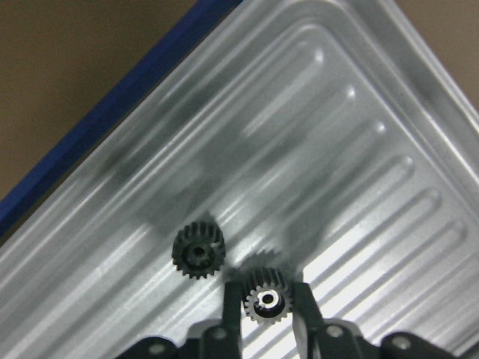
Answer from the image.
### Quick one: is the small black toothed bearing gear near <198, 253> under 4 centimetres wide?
Yes.

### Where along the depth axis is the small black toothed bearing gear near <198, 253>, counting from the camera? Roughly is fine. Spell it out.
Fourteen centimetres.

